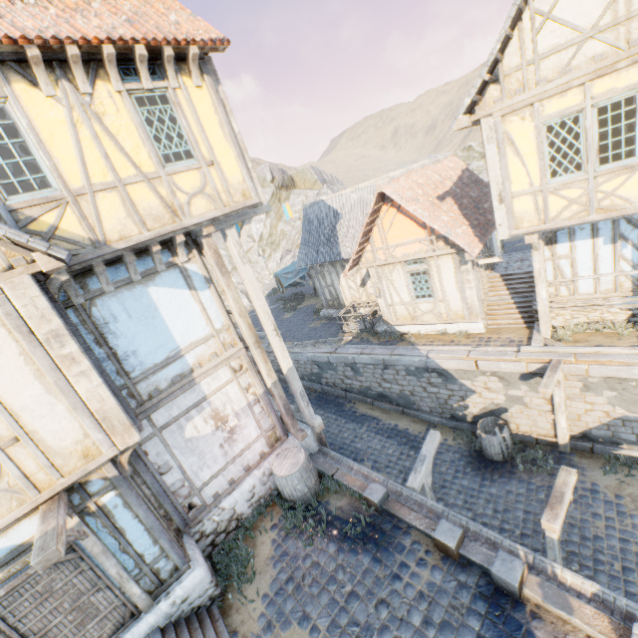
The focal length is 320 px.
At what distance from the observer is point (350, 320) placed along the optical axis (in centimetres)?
1700

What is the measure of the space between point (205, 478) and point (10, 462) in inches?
151

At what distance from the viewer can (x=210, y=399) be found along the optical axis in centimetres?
744

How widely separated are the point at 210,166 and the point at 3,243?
3.74 metres

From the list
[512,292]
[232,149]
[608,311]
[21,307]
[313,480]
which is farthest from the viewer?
[512,292]

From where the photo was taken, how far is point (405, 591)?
5.61m

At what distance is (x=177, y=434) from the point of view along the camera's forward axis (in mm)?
6980

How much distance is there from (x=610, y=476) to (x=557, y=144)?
924cm

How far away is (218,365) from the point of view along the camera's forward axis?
7484mm

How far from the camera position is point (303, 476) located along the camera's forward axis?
300 inches

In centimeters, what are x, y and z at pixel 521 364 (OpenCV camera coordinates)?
(629, 141, 990)

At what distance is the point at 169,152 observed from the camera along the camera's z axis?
6.11 m

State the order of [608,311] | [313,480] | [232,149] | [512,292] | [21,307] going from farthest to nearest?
[512,292], [608,311], [313,480], [232,149], [21,307]

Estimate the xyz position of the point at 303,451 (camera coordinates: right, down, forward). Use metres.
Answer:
(-0.39, 3.32, 8.01)

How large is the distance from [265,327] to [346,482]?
14.3 feet

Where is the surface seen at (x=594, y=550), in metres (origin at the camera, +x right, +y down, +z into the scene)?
(6.78, 5.70, 7.84)

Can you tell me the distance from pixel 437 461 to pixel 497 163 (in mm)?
9663

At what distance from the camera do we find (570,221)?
7656 mm

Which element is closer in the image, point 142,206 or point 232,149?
point 142,206

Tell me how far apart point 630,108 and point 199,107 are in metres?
8.61

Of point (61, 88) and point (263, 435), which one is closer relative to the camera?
point (61, 88)

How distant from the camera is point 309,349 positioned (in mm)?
15727
